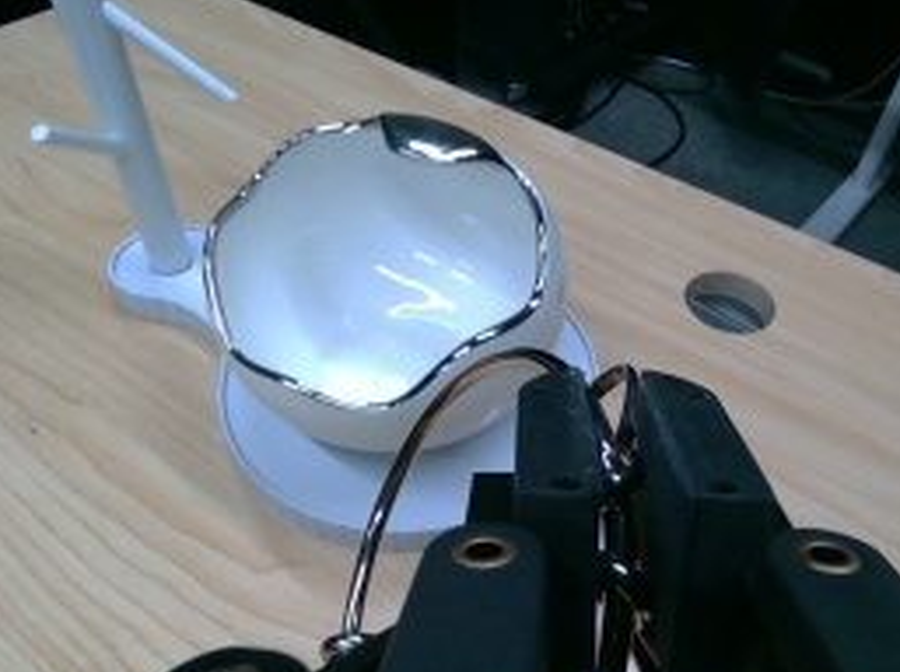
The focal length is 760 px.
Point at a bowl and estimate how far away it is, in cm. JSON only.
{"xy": [383, 243], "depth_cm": 33.4}
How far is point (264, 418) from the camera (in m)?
0.32
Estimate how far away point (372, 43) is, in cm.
150.4
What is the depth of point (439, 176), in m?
0.31
